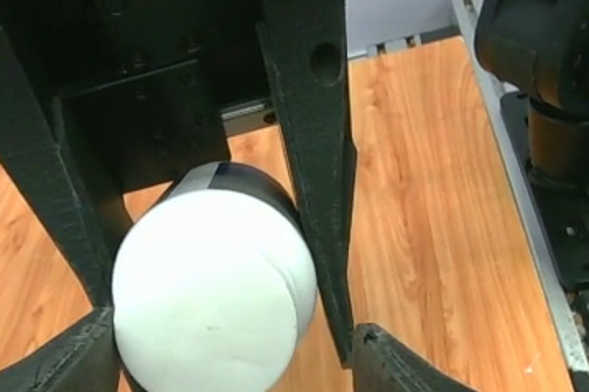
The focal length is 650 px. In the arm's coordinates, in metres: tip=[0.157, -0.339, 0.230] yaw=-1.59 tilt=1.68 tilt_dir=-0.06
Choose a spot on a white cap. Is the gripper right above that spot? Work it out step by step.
White cap: at (216, 275)
Spot straight below the gripper: (235, 329)
Gap right in the picture: about 0.004 m
Gap up in the picture: about -0.005 m (as if seen from straight overhead; perspective puts the point's pixel above the landing spot)
Picture right, in the arm's axes = (cos(yaw), sin(yaw)) = (cos(-1.59), sin(-1.59)) = (-0.019, -1.000)
Picture up, in the arm's axes = (-sin(yaw), cos(yaw)) = (1.000, -0.019)
Move = gap right * picture right + gap up * picture up = 0.004 * (-0.019, -1.000) + (-0.005) * (1.000, -0.019) = (-0.005, -0.004) m
Goal = tip + move = (0.157, -0.339) + (-0.005, -0.004) = (0.152, -0.343) m
Distance to move = sqrt((-0.005)^2 + (-0.004)^2) = 0.006 m
Lined up (within 0.02 m)? 0.006 < 0.02, so yes
